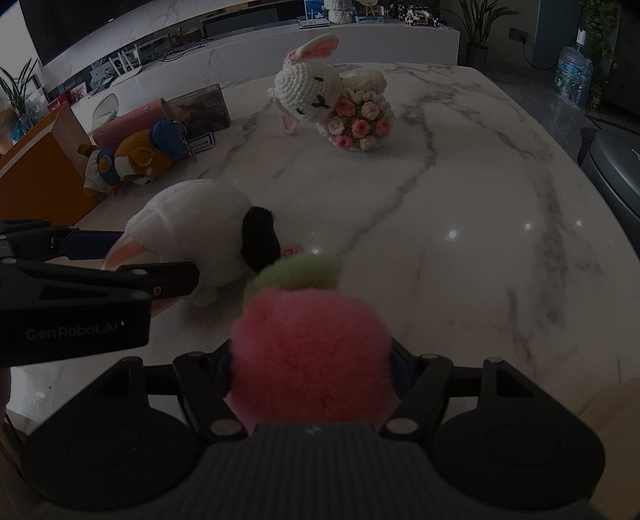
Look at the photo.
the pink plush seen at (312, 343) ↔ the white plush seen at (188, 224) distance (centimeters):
9.9
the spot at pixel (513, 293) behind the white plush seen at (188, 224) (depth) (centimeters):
2.4
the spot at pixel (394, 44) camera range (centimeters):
113.8
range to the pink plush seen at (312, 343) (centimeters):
10.1
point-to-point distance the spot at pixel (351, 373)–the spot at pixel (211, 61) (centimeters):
157.7
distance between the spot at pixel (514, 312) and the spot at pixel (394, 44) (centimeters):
152.1
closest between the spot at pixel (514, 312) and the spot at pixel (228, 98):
spot at pixel (514, 312)
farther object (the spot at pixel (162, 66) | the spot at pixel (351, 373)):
spot at pixel (162, 66)
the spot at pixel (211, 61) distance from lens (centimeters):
114.6
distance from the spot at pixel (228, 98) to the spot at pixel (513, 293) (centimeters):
45.3
